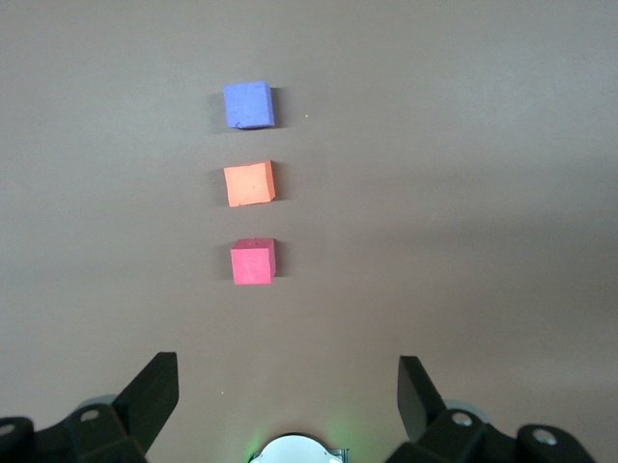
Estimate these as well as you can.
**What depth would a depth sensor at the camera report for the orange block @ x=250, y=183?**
approx. 0.556 m

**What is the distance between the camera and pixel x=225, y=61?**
approx. 0.571 m

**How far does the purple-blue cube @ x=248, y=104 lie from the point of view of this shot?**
approx. 0.530 m

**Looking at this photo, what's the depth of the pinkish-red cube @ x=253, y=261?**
approx. 0.589 m

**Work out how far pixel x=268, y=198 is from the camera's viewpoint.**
approx. 0.563 m

